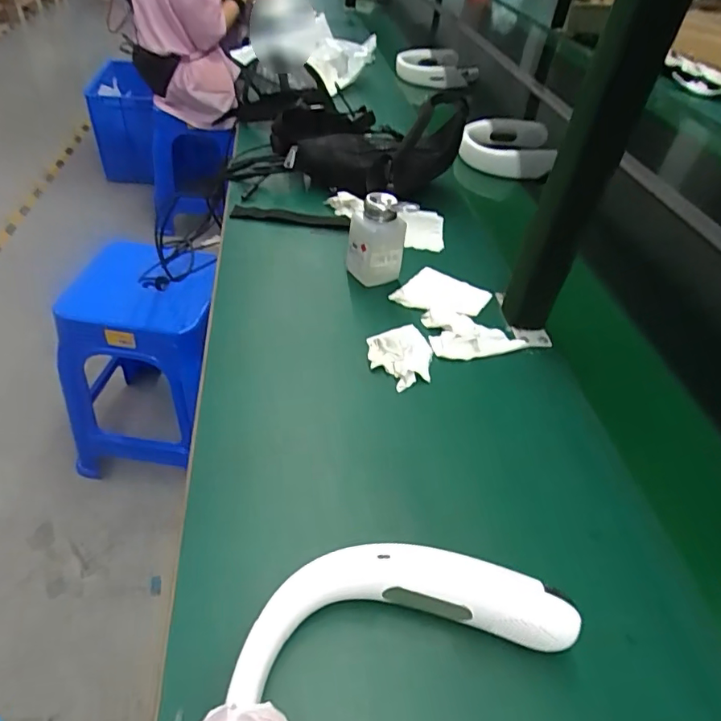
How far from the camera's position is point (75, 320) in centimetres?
99.6

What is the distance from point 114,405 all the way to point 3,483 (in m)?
0.323

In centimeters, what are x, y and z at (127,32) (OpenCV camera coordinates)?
(-81.4, -114.6, 180.3)

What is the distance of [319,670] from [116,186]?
2536 millimetres

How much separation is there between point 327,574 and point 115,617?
945 mm

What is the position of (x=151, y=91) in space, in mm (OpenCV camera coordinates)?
(-754, -972, 1863)

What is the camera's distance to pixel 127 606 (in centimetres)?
106.3

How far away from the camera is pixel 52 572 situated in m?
1.094

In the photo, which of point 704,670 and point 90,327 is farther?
point 90,327

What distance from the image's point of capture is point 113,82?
2127 mm

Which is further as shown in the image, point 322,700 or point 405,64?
point 405,64

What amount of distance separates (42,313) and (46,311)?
2.7cm

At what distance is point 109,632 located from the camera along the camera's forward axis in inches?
40.92

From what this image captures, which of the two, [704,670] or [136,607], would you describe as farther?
[136,607]

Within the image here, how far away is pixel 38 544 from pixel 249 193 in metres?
0.930

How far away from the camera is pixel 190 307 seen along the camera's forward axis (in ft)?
3.286

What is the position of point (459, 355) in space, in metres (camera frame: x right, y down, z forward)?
(0.107, -0.006, 0.561)

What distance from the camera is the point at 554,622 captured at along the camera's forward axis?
0.320 m

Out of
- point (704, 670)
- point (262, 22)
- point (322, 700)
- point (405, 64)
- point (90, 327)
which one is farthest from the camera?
point (262, 22)

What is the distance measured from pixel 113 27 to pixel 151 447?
1.624m

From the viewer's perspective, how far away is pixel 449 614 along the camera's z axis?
34.0 centimetres

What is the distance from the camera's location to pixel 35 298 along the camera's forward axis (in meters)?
1.713

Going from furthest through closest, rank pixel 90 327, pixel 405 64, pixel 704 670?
pixel 405 64 > pixel 90 327 > pixel 704 670
